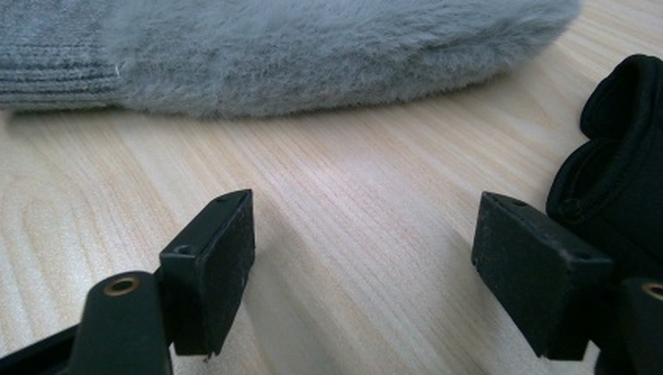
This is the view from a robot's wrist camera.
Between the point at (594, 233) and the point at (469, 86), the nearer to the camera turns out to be the point at (594, 233).
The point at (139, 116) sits 13.6 centimeters from the camera.
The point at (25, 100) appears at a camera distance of 12.8 centimeters.
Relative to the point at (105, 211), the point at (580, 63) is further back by 3.7 centimeters.
